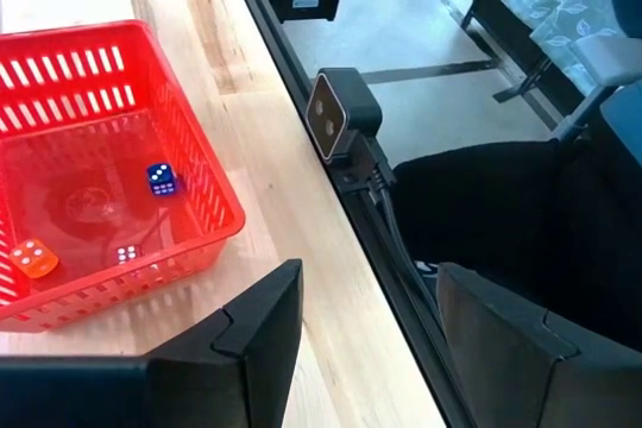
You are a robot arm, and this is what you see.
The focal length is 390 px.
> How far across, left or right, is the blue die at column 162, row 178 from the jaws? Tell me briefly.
0.111 m to the left, roughly.
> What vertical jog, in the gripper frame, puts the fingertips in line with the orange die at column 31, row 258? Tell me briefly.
It's 0.026 m down.
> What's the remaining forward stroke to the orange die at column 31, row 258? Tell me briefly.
Roughly 0.069 m.
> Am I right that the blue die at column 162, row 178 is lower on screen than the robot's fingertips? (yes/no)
No.
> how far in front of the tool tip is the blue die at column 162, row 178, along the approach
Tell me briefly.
The blue die at column 162, row 178 is 0.119 m ahead.
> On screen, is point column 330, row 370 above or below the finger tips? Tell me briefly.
Point column 330, row 370 appears below the finger tips in the frame.
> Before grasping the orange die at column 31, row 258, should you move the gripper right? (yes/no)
No.
